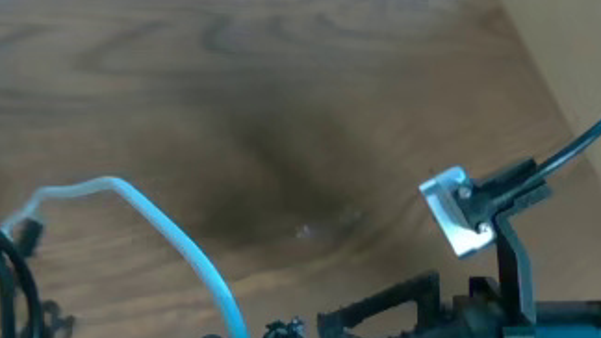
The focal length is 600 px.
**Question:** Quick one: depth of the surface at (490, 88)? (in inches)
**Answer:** approximately 33.6 inches

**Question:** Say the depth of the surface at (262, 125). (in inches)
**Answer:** approximately 23.8 inches

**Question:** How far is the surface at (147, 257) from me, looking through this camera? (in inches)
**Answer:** approximately 19.0 inches

